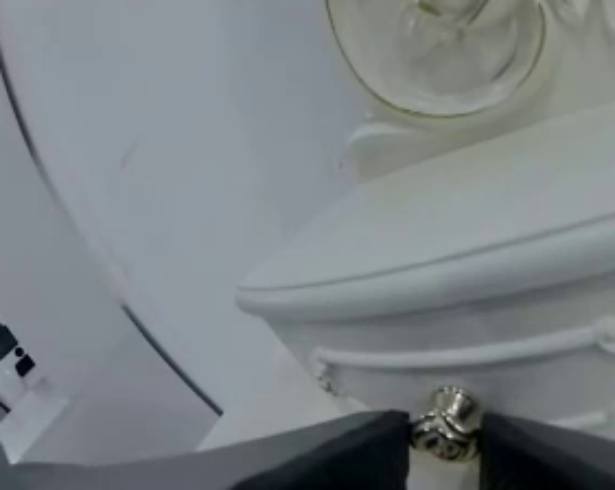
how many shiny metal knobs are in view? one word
One
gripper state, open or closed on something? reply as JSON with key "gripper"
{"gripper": "closed"}
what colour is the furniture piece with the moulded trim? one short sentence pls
The furniture is white.
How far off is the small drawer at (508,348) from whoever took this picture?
approximately 83 mm
